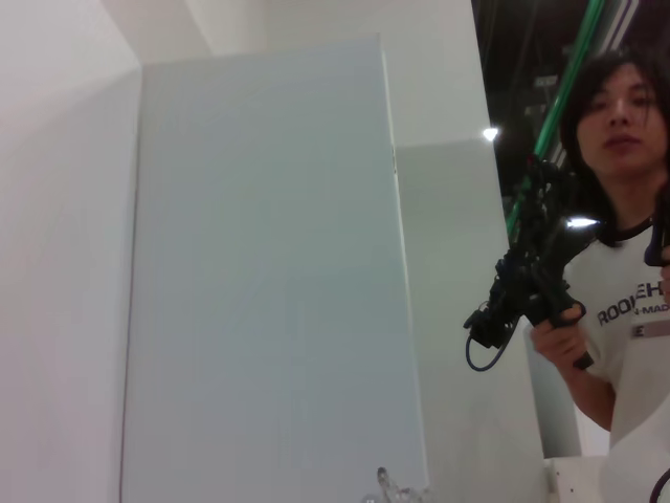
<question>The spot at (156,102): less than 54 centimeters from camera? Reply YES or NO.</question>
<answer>NO</answer>
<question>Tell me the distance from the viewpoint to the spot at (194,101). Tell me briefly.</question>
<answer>Along the camera's viewing axis, the spot at (194,101) is 100.3 centimeters out.</answer>
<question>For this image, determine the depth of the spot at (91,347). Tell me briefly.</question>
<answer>Looking through the camera, the spot at (91,347) is about 80.1 centimeters away.</answer>
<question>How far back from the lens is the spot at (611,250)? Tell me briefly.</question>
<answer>The spot at (611,250) appears at a camera distance of 116.6 centimeters.</answer>
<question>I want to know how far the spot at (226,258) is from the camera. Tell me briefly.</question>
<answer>The depth of the spot at (226,258) is 91.4 centimeters.</answer>
